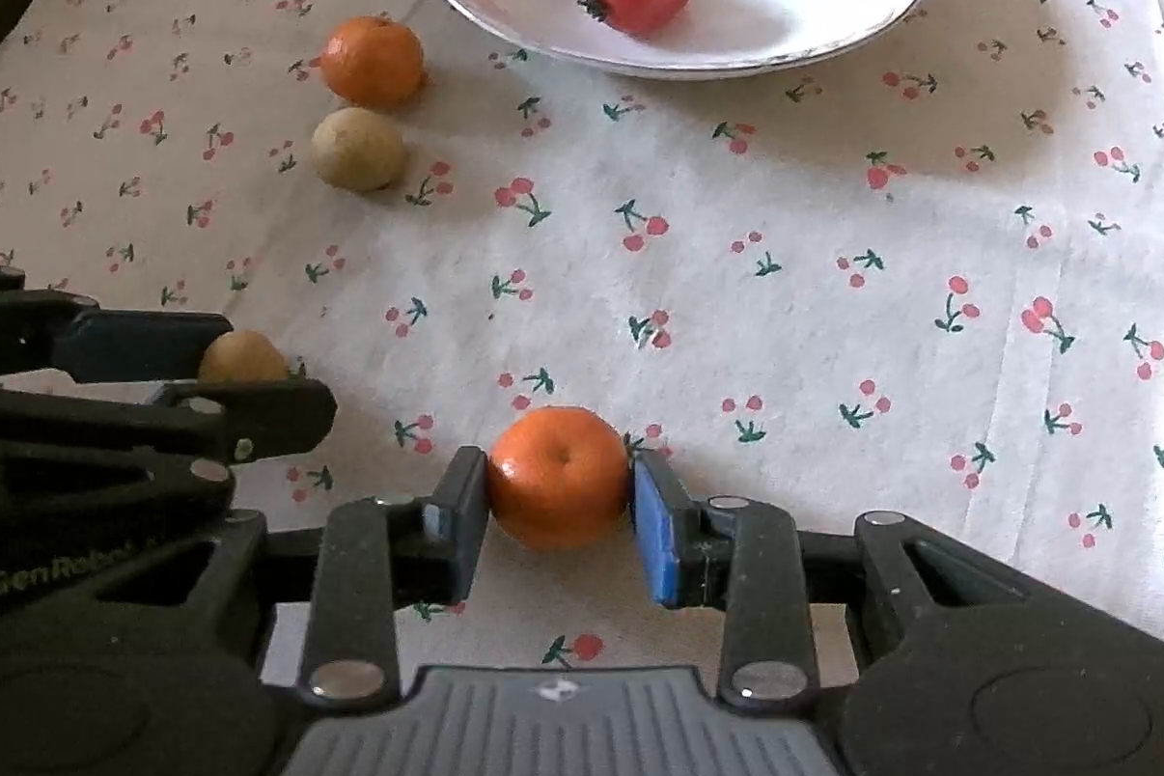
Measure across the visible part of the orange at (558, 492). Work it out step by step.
Real size ~ 2.9 cm
Edges: (558, 407), (558, 548)
Size in the image = 548 - 407 = 141 px
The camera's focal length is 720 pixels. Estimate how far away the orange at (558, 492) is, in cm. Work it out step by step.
Distance from the camera = focal length * real size / size in the image = 720 * 2.9 / 141 = 14.8 cm
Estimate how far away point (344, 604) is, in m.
0.070
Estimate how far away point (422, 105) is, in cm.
23.9
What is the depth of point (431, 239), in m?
0.215
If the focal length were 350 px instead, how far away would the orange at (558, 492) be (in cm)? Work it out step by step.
Distance from the camera = focal length * real size / size in the image = 350 * 2.9 / 141 = 7.2 cm
